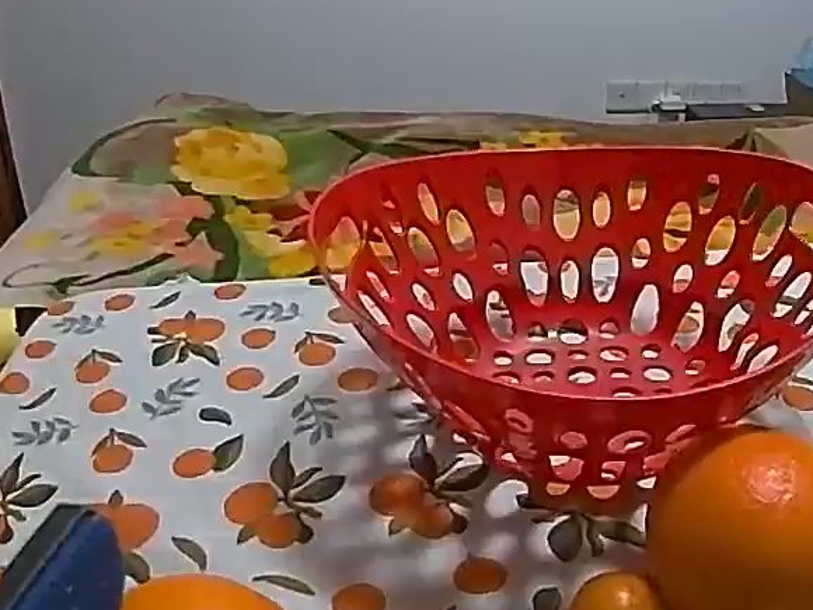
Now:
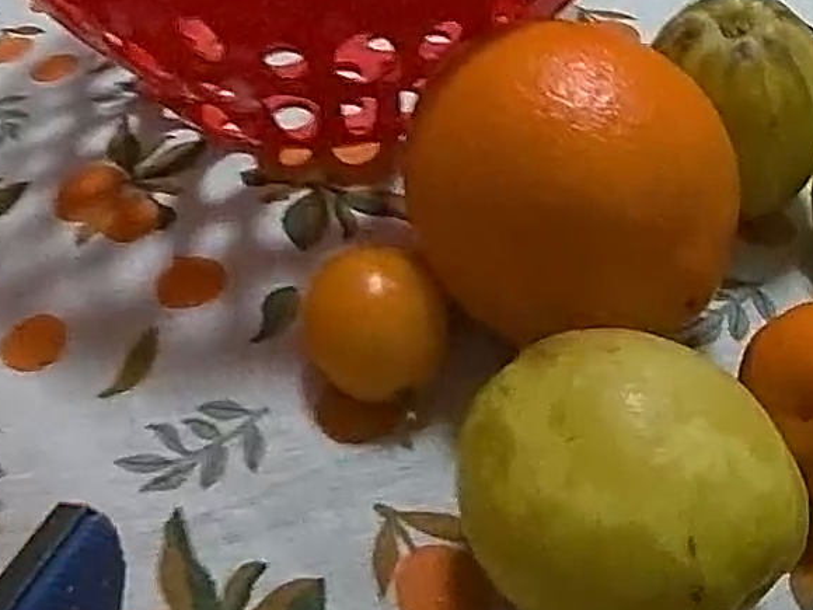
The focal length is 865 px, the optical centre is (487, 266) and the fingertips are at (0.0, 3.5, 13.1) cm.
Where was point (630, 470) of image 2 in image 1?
out of view
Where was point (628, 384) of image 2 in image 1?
out of view
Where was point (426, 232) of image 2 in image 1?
[656, 563]
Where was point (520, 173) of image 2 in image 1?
[728, 541]
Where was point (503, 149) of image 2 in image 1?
[718, 526]
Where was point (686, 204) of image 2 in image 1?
out of view
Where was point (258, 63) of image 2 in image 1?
[546, 433]
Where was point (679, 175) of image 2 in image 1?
out of view
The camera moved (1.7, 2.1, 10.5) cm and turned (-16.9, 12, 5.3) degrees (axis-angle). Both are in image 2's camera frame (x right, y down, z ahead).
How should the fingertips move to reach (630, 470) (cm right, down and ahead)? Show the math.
In image 1: out of view, so can't triangulate
Depth ≈ 13.1 cm
Right of the camera = (x - centre x) × depth / focal length = (630 - 487) × 13.1 / 865 = 2.2 cm
Down from the camera = (y - centre y) × depth / focal length = (470 - 266) × 13.1 / 865 = 3.1 cm
From the fingertips = (right, down, depth) - fingertips = (2.2, 3.1, 13.1) - (0.0, 3.5, 13.1) = (2.2, -0.4, 0.0) cm
Between the fingers? maybe
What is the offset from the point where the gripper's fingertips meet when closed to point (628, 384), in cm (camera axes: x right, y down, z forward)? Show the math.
In image 1: out of view, so can't triangulate
Depth ≈ 14.2 cm
Right of the camera = (x - centre x) × depth / focal length = (628 - 487) × 14.2 / 865 = 2.3 cm
Down from the camera = (y - centre y) × depth / focal length = (384 - 266) × 14.2 / 865 = 1.9 cm
From the fingertips = (right, down, depth) - fingertips = (2.3, 1.9, 14.2) - (0.0, 3.5, 13.1) = (2.3, -1.6, 1.1) cm
Between the fingers? maybe
